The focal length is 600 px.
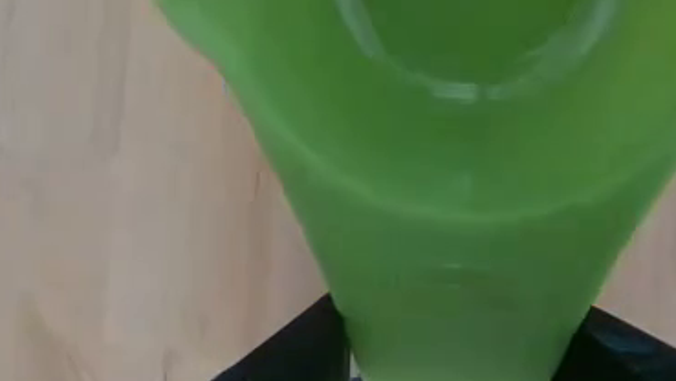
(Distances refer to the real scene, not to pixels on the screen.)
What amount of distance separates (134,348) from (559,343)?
0.416 ft

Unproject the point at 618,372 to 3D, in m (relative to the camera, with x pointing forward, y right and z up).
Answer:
(0.073, 0.036, -0.024)

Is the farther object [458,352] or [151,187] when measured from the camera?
[151,187]

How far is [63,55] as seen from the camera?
179 mm

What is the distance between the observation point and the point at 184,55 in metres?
0.173

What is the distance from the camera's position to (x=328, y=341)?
0.277 ft

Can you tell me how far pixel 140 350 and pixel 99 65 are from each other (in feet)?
0.268

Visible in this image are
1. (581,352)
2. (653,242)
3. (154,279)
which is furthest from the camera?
(154,279)

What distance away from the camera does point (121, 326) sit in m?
0.174

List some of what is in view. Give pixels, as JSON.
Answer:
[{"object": "green bowl", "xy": [477, 44]}]

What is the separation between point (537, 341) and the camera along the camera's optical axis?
0.088m

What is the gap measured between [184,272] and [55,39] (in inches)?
2.98

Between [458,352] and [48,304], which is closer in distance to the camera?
[458,352]

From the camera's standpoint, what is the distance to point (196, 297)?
17.1cm

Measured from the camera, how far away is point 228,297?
0.557 ft

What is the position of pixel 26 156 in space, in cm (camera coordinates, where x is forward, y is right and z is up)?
(18.0, -8.8, 0.9)

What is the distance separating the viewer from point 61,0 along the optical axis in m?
0.179

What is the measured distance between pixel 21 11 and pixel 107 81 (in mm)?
32
